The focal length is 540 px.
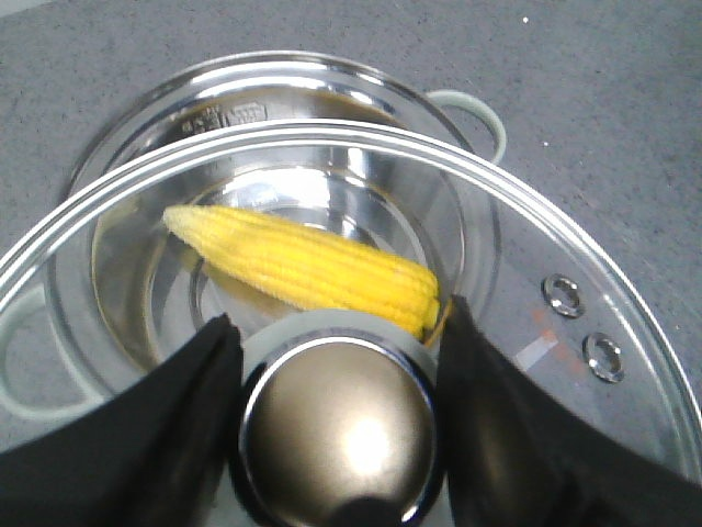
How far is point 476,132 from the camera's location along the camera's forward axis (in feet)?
1.665

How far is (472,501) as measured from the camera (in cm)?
9.4

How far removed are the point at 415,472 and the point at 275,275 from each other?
0.196m

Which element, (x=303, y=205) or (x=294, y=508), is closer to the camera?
(x=294, y=508)

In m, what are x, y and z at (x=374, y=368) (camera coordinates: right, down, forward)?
(0.005, 0.026, 0.107)

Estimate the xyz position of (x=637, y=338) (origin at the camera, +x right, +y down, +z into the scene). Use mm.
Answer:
(92, 32, 175)

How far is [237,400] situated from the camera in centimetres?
10.7

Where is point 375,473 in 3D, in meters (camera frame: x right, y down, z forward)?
(0.004, 0.043, 0.098)

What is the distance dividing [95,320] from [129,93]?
0.295 m

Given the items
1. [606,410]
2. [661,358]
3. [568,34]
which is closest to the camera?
[661,358]

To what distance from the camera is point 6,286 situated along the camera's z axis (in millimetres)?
149

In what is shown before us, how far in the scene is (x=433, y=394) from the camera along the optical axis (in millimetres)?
112

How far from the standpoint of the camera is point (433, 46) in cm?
57.0

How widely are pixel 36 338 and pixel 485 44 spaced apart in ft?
1.631

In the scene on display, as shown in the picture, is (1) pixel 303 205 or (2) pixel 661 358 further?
(1) pixel 303 205

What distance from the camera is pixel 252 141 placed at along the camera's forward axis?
7.13 inches

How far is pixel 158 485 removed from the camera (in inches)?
2.93

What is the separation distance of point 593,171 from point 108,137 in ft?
1.308

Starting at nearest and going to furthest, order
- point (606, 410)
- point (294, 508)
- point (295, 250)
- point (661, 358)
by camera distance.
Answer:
point (294, 508) < point (661, 358) < point (295, 250) < point (606, 410)

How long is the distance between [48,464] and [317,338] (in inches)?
2.13

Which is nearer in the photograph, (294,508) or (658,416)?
(294,508)

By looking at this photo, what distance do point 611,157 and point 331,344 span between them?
0.468m

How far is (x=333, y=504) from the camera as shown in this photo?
9.6 cm
